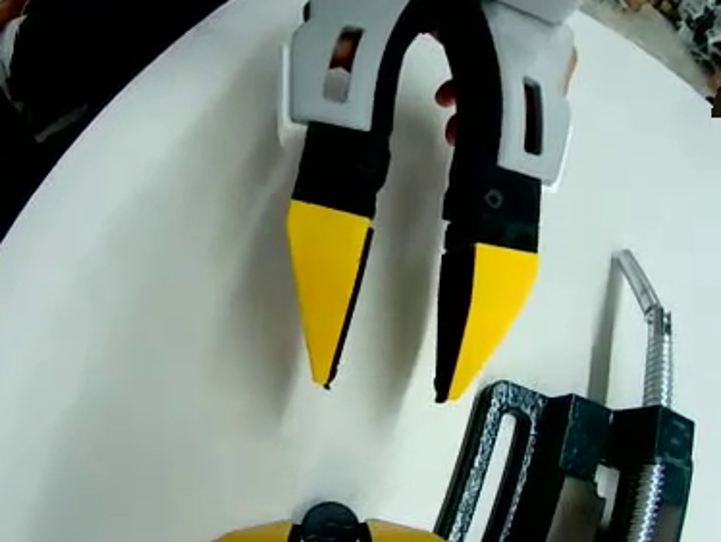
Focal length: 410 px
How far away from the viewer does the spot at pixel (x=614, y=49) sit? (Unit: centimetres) I'd say 35.9cm.
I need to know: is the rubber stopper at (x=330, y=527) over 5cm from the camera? yes
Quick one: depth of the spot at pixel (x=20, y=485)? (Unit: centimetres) I'd estimate 10.2cm.
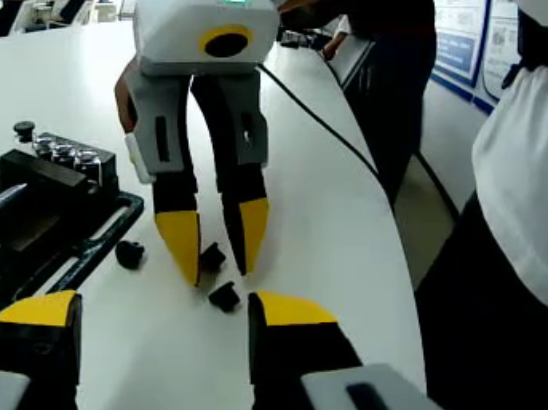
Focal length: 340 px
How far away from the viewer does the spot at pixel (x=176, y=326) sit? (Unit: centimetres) I'd say 18.9cm.
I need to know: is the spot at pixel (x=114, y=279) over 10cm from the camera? yes
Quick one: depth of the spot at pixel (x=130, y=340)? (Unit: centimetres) I'd estimate 16.9cm.
